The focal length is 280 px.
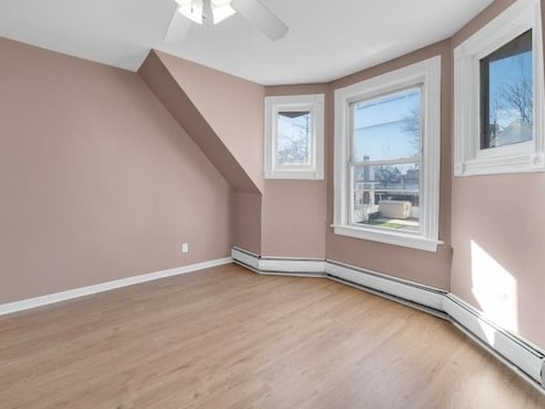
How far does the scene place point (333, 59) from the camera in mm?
2796

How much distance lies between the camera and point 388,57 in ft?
9.12

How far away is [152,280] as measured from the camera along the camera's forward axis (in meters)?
3.31

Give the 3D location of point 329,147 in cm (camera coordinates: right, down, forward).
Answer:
(68, -70, 345)

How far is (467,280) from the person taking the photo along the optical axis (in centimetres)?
233

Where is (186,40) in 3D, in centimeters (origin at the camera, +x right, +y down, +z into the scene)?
(-76, -145, 236)

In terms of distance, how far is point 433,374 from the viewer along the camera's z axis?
1827 millimetres

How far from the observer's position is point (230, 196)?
4.05 meters

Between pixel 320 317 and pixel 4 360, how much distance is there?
2309 mm

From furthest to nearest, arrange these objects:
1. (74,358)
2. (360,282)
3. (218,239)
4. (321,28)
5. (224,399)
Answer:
1. (218,239)
2. (360,282)
3. (321,28)
4. (74,358)
5. (224,399)

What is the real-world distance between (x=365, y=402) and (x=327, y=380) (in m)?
0.23

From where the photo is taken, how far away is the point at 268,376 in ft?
5.72

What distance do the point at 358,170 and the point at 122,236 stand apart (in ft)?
9.28

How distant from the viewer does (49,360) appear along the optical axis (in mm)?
1813

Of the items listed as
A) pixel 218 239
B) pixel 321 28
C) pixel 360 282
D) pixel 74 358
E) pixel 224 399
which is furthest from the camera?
pixel 218 239

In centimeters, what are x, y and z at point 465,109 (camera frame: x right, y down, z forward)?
(153, -77, 230)

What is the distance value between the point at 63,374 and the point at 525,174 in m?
3.09

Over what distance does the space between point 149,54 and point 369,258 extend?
3109 millimetres

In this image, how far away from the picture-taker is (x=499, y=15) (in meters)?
1.92

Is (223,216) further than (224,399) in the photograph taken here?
Yes

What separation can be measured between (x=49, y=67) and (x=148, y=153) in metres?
1.20

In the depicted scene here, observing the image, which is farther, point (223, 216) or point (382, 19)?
point (223, 216)
